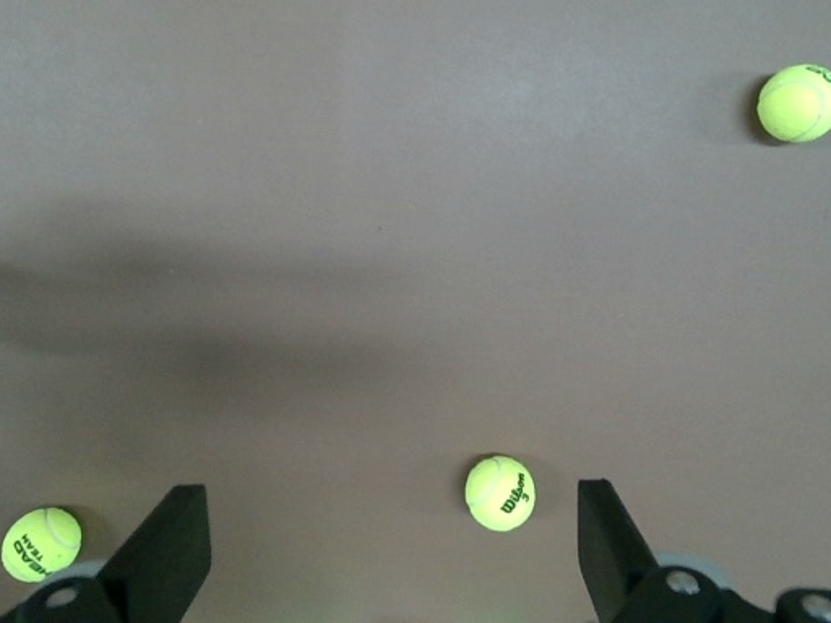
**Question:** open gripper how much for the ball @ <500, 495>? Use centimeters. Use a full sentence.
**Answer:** The width of the ball @ <500, 495> is 6.9 centimeters.

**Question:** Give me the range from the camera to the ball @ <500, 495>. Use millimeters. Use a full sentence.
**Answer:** Along the camera's viewing axis, the ball @ <500, 495> is 590 millimeters out.

